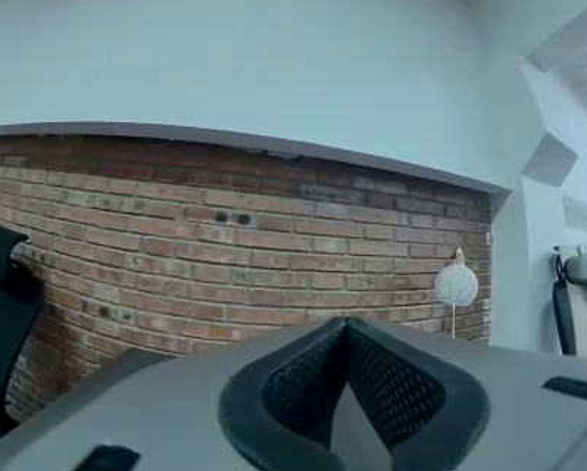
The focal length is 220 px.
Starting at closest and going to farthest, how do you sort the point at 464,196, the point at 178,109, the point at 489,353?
the point at 489,353, the point at 178,109, the point at 464,196

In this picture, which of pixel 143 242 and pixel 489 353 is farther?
pixel 143 242

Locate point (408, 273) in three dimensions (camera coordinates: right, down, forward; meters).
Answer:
(0.402, 0.143, 0.721)

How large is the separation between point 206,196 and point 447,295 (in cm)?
78.4

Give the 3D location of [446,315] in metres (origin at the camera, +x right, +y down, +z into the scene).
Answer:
(0.578, 0.334, 0.719)

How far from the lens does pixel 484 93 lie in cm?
66.6

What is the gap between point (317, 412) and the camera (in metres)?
0.086

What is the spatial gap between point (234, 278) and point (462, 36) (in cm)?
160.5

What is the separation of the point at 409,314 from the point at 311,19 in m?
1.170

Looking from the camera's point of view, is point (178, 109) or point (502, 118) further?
point (502, 118)

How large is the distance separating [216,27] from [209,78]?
0.827 ft

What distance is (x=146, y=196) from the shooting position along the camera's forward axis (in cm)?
68.7

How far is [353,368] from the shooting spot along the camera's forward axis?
0.326ft

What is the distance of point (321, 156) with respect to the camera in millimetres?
665

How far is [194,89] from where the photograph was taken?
1.898ft

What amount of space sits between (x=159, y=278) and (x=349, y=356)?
72.9cm

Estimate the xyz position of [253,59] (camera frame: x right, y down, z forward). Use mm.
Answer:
(-153, -550, 596)

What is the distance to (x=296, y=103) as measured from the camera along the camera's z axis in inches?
23.34

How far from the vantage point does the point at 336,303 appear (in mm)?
702

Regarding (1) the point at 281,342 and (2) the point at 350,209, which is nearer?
(1) the point at 281,342

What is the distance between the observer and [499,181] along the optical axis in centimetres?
63.1

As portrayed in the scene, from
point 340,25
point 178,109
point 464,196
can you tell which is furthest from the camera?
point 464,196

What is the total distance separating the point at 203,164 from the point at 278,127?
0.933 ft
